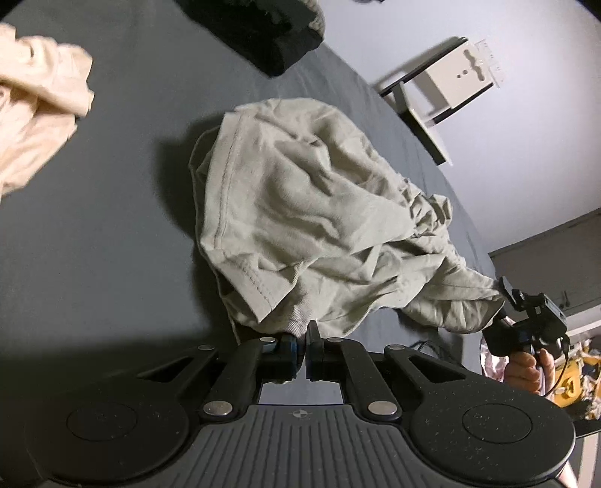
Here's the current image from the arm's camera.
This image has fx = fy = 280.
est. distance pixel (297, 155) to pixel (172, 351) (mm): 118
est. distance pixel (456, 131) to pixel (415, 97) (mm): 416
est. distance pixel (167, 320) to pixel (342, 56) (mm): 1729
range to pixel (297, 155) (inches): 5.5
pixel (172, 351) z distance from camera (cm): 12.2
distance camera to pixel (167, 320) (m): 0.126
